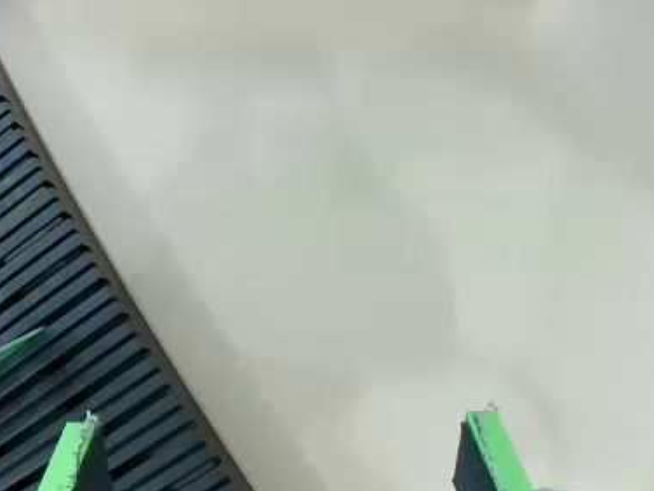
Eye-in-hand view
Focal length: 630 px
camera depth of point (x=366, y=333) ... 24 cm
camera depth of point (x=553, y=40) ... 26 cm
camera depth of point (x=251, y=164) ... 25 cm
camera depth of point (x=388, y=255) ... 25 cm
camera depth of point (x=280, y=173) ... 25 cm
